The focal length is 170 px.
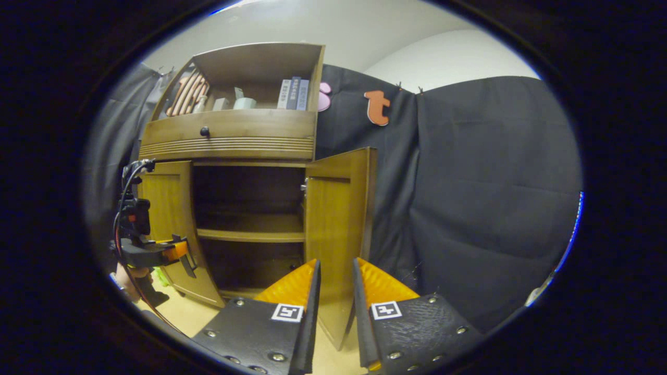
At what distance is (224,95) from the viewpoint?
22.47 inches

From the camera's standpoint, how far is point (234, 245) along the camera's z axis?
68.5 cm

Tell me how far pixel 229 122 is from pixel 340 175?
1.077ft

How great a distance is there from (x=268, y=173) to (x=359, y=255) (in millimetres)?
619

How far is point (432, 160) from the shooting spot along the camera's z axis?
78.4cm

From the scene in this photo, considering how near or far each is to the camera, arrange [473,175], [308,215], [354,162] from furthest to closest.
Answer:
[473,175] → [308,215] → [354,162]

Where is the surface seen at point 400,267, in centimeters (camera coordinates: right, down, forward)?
(42.3, 54.6, 90.6)

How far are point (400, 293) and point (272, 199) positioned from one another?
0.671 meters

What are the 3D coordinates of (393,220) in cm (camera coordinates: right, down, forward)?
(34.2, 19.2, 92.0)

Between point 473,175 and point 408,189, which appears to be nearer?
point 473,175

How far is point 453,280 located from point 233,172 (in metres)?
1.142

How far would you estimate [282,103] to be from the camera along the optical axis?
0.543m

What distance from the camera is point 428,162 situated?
813 millimetres

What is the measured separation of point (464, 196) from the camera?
0.586 meters

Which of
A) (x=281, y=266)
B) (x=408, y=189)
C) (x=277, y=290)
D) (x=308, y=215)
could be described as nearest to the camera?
(x=277, y=290)

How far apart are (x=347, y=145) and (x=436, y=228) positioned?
2.211 ft

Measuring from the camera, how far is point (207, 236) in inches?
14.42

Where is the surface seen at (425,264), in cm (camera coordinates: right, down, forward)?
(48.9, 44.6, 72.8)

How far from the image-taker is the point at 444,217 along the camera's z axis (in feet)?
2.233

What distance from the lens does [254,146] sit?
34.2 centimetres

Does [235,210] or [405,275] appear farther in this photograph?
[405,275]

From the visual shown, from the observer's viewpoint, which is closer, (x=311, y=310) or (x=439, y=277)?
(x=311, y=310)

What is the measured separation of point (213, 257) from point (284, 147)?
726 mm
